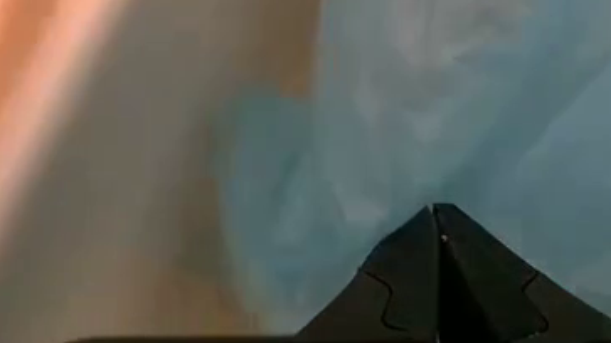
**How far away does the spot at (406, 300) sit from the point where this was shot in cm? No need to be exact. Leave out the unit.**
7

**So how far away from us is the spot at (576, 158) in this picture in cm? No need to be exact. Leave out the unit.**
14

**the depth at the spot at (58, 10) in cm? No need to be exact. Leave out the unit.**
35

**Compute the depth of the spot at (413, 321) in camera coordinates. [cm] No need to be exact. Leave out the unit.**
6

